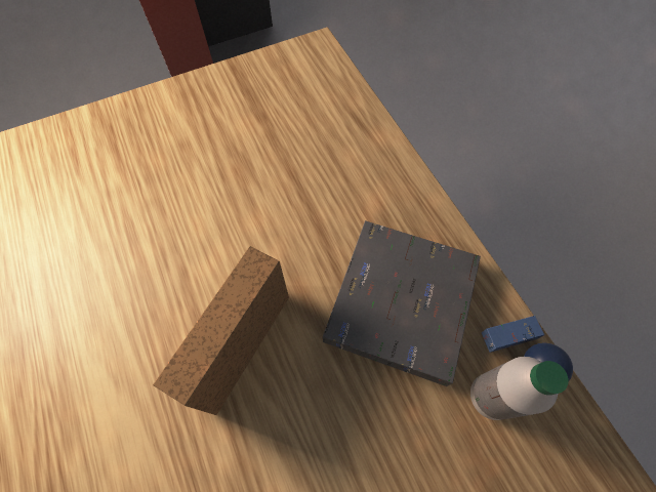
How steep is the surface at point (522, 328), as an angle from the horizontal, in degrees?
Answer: 0
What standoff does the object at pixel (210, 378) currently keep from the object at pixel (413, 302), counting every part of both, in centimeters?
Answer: 7
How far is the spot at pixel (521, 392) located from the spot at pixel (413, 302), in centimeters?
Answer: 18
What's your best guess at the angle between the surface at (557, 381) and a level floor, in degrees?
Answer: 0
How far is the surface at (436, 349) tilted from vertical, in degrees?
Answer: 90
